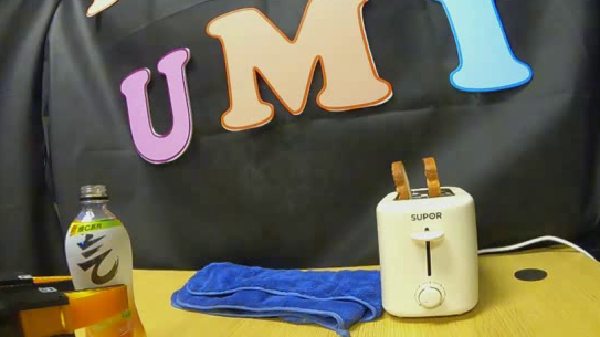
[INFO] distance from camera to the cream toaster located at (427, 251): 38.3 cm
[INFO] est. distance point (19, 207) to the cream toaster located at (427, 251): 122.7 cm
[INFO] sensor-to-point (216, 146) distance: 83.8 cm
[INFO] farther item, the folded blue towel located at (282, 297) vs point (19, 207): Point (19, 207)
